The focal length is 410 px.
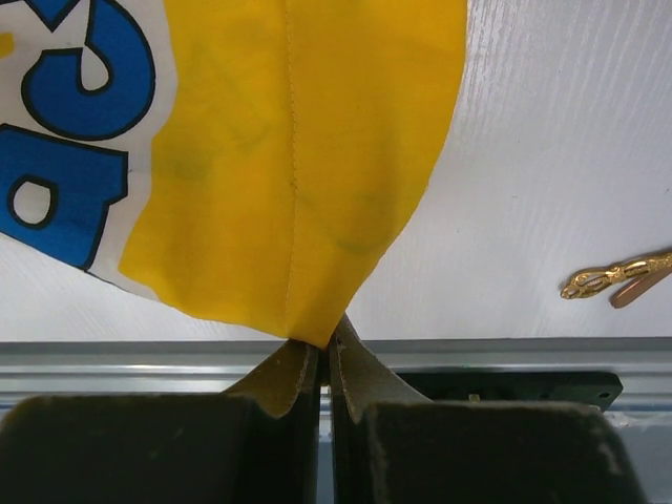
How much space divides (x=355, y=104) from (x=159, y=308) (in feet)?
0.570

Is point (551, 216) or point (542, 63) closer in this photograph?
point (542, 63)

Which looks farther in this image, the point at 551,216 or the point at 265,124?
the point at 551,216

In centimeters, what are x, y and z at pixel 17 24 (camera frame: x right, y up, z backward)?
(-10.5, 7.6, -13.4)

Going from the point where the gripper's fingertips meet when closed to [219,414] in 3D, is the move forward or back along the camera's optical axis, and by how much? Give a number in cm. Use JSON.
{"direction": "back", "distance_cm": 11.6}

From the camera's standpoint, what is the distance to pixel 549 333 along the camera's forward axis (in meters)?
0.250

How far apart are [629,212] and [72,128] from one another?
238 mm

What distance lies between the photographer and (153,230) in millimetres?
192

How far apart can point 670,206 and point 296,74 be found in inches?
6.66

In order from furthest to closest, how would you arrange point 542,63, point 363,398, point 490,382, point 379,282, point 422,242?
point 490,382, point 379,282, point 422,242, point 542,63, point 363,398

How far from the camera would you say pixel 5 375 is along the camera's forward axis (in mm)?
313

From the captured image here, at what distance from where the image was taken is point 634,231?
0.189m

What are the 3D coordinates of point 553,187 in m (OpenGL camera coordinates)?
(0.092, 0.029, -0.173)

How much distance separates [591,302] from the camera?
0.228 meters

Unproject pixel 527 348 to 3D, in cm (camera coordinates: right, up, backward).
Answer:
(12.4, -6.0, -26.4)

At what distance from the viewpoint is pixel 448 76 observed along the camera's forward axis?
14.0 centimetres

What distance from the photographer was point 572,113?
0.149m

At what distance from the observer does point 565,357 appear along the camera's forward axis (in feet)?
0.883

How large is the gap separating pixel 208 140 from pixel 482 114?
0.344 feet

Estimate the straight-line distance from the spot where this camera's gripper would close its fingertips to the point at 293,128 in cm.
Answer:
6.8

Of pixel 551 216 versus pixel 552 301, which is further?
pixel 552 301

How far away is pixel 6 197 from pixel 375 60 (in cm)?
17.2

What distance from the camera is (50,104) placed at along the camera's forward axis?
0.154 meters

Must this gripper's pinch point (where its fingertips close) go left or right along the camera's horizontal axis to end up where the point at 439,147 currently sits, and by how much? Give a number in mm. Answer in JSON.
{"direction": "right", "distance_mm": 44}

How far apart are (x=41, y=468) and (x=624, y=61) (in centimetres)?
17.7

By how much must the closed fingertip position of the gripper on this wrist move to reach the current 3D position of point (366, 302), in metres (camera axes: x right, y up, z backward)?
(0.021, -0.007, -0.083)

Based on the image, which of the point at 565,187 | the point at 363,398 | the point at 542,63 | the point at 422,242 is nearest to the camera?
the point at 363,398
